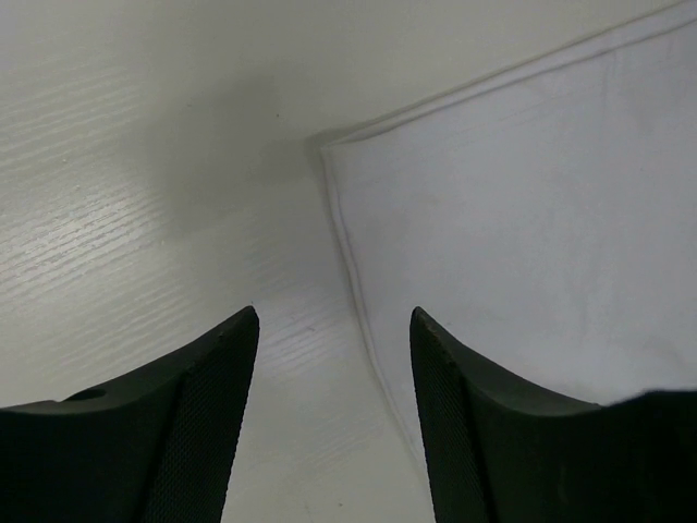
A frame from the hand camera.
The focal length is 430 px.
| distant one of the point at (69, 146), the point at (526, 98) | point at (526, 98) |
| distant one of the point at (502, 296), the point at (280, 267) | point at (502, 296) |
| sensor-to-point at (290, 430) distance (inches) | 9.6 |
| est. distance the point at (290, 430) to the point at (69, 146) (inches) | 7.1 |
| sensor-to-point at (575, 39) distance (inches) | 9.2 |
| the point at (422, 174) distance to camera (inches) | 8.9 |
